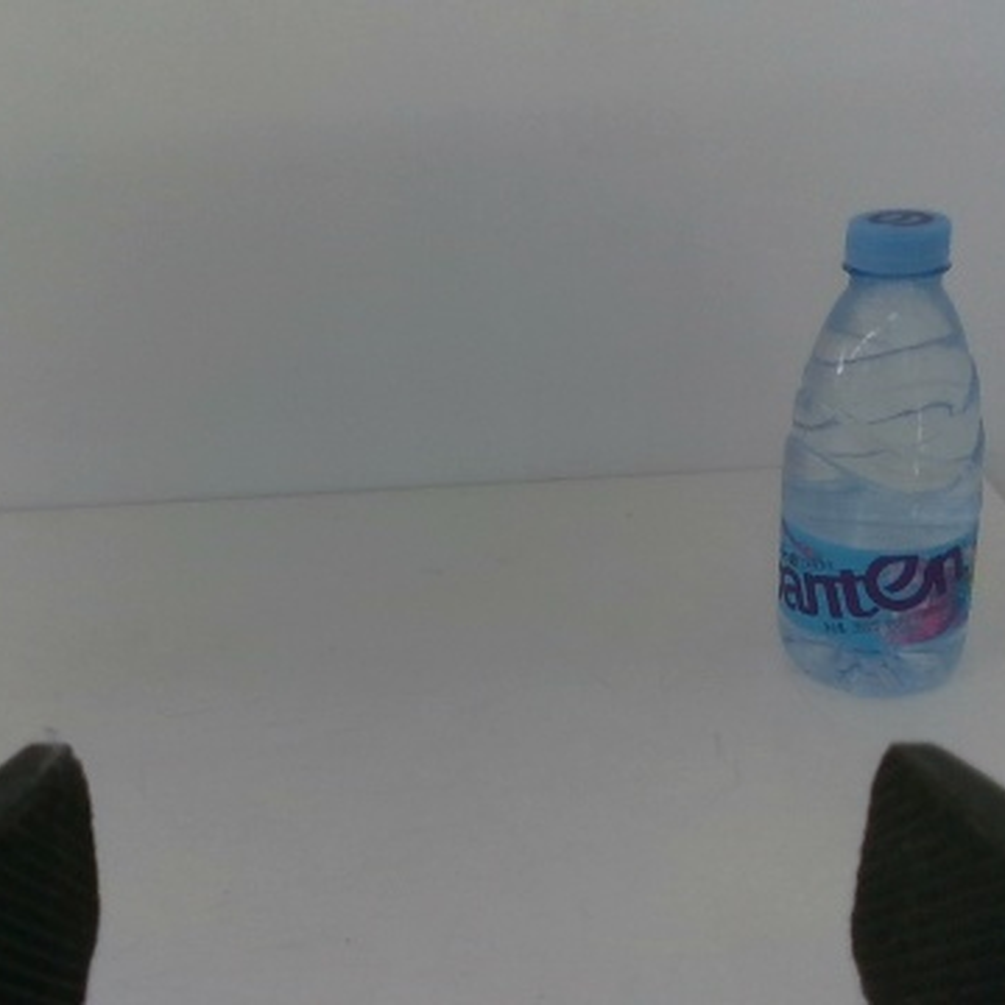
Find the depth of the bottle. Roughly is fine. Tell me briefly. Approximately 415 mm.
I need the length of the bottle. Roughly is fine. Tell me briefly. 167 mm, roughly.
